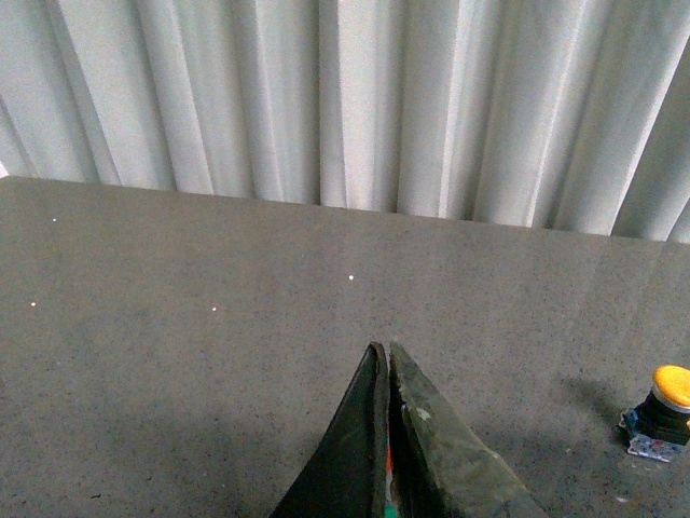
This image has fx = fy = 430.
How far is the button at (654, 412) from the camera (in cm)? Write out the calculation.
Actual size ≈ 7.0 cm
Opposite edges: (654, 372), (654, 460)
Apparent size = 460 - 372 = 88 px
Depth = focal length * actual size / apparent size = 430 * 7.0 / 88 = 34.2 cm
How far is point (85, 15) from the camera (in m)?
0.599
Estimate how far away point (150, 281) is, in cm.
55.1
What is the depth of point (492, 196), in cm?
65.9
